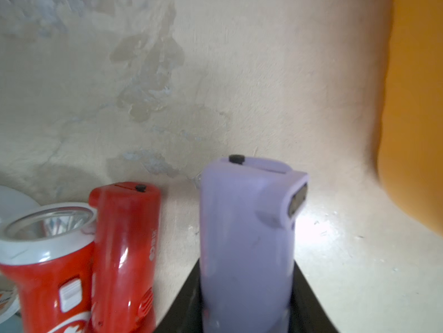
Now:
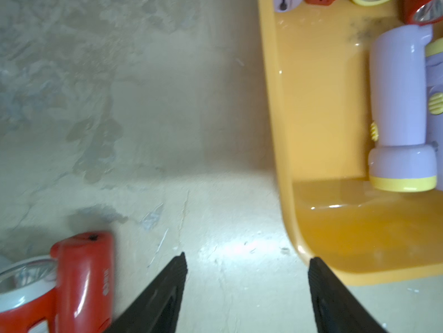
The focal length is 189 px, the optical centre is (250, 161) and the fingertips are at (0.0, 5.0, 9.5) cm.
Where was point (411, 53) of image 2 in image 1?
out of view
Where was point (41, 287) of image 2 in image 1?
[77, 239]
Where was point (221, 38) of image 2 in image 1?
out of view
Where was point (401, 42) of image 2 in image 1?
out of view
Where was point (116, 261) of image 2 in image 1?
[161, 221]
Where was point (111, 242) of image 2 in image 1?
[160, 198]
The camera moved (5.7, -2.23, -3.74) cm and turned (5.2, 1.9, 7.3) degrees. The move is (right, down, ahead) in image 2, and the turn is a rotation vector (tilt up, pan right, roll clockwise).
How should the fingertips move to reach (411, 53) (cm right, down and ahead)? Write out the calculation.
Same point in image 1: out of view, so can't triangulate
Depth: about 14.9 cm
Right of the camera: about 12.8 cm
Down from the camera: about -8.0 cm
Offset = (right, down, depth) - fingertips = (12.8, -8.0, 14.9) - (0.0, 5.0, 9.5) = (12.8, -13.0, 5.4) cm
Is that point where the fingertips would close? no
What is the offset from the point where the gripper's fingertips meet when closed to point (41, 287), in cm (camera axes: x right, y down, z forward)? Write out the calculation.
Same point in image 1: (77, 239)
Lens distortion: small
With the camera's turn undone = (77, 239) rotated by (-5.2, -1.9, -7.3) degrees = (70, 287)
Parallax in x = 70 - 41 = 29 px
Pixels from centre = 70 - 250 = -180 px
Depth = (focal length * move right - pixels from centre * move ahead) / parallax = (189 * 5.7 - (-180) * (-3.74)) / 29 = (1077.3 - 673.2) / 29 = 404.1 / 29 = 13.9 cm
Right of the camera: about -15.4 cm
Down from the camera: about 8.7 cm
Offset = (right, down, depth) - fingertips = (-15.4, 8.7, 13.9) - (0.0, 5.0, 9.5) = (-15.4, 3.7, 4.4) cm
Is that point where the fingertips would close? no
